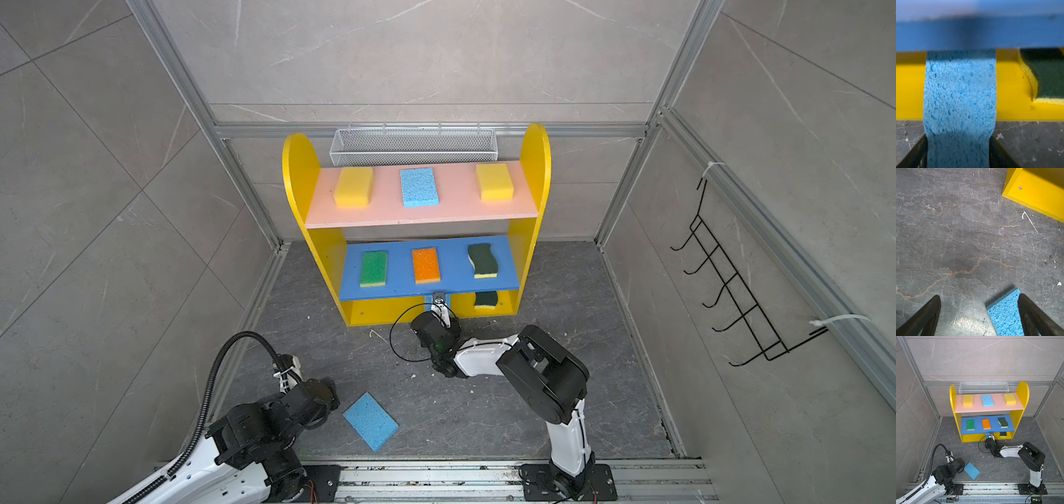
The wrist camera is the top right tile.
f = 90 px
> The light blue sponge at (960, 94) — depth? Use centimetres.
7.6 cm
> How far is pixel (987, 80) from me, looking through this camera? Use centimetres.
8.2 cm
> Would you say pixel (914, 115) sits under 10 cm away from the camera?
nope
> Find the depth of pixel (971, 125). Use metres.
0.075 m
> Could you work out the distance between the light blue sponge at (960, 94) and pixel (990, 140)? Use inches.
1.8 in
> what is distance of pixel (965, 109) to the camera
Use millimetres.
75 mm
